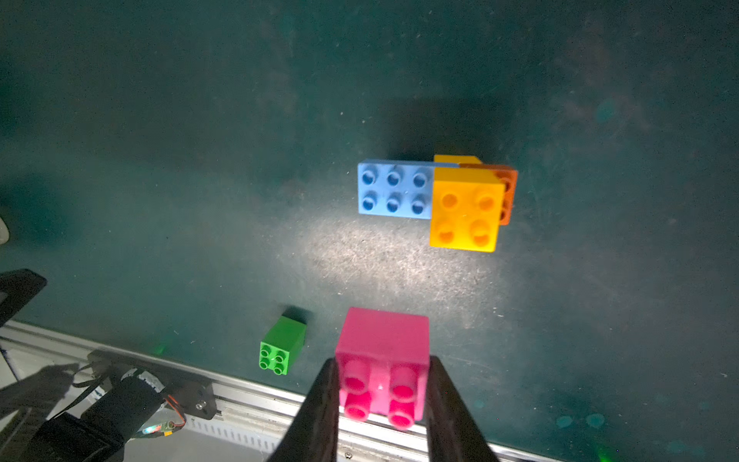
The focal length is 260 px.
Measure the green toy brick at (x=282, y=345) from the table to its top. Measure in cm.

I'd say 4 cm.

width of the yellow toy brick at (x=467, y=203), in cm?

I'd say 3 cm.

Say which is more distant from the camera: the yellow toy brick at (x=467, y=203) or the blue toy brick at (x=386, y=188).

It's the blue toy brick.

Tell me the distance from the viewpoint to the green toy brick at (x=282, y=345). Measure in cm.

I'd say 27 cm.

